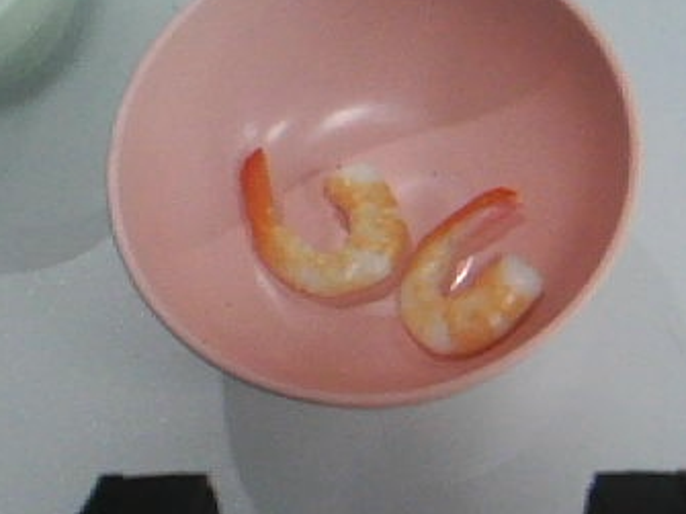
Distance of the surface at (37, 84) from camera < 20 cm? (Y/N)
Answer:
N
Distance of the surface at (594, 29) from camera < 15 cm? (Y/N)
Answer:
N
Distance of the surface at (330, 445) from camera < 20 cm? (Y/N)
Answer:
N
